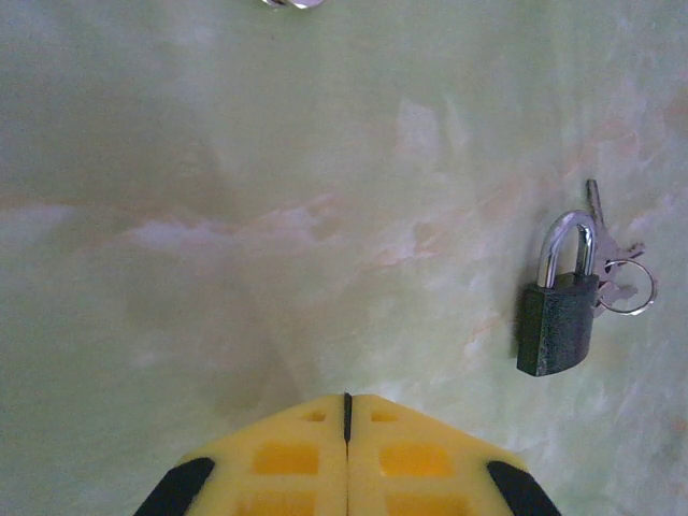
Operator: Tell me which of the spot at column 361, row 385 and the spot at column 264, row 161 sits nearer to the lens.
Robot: spot at column 264, row 161
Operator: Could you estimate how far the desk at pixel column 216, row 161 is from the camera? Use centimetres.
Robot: 7.6
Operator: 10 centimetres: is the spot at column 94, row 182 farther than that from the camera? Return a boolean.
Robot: false
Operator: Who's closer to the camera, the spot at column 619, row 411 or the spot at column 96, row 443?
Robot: spot at column 96, row 443
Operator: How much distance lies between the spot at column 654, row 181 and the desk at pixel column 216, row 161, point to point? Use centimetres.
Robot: 17.6
